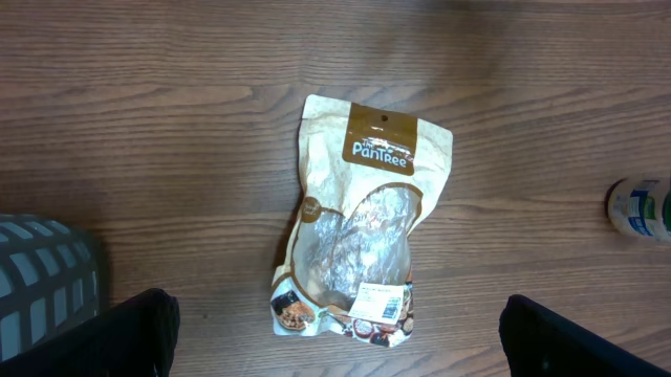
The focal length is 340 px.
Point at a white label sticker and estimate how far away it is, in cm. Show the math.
Pixel: (375, 308)
Opposite edges: (373, 320), (378, 285)
Apparent size = √((378 - 373)² + (320 - 285)²) = 35 px
Real size ≈ 3.4 cm
Depth = focal length × real size / apparent size = 340 × 3.4 / 35 = 33.0 cm
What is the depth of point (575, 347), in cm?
6.7
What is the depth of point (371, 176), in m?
0.31
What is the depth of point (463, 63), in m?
0.36
